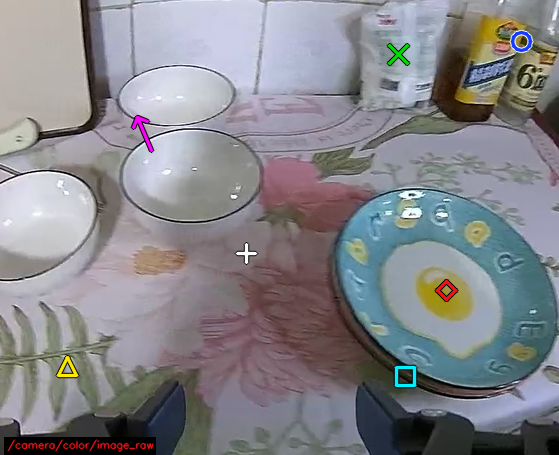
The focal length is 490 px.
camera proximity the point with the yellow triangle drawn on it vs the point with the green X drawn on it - the point with the yellow triangle drawn on it
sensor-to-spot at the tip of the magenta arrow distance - 49.6 centimetres
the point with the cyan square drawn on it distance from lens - 32.4 centimetres
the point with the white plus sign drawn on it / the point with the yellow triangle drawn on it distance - 18.1 centimetres
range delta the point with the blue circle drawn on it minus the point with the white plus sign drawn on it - 15.6 centimetres
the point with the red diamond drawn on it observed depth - 39.9 centimetres
